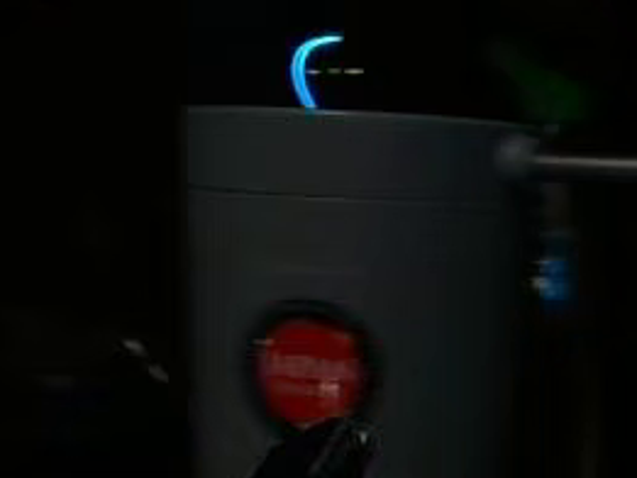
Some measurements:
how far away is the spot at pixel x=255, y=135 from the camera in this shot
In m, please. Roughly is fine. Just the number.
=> 0.33
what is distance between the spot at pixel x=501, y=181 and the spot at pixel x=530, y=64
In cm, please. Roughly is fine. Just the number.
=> 13
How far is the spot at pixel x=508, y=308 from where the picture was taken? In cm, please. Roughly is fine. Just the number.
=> 35
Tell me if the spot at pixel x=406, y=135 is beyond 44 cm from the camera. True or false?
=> false
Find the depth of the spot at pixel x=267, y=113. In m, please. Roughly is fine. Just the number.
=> 0.33
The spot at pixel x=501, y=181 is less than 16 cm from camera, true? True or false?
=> false
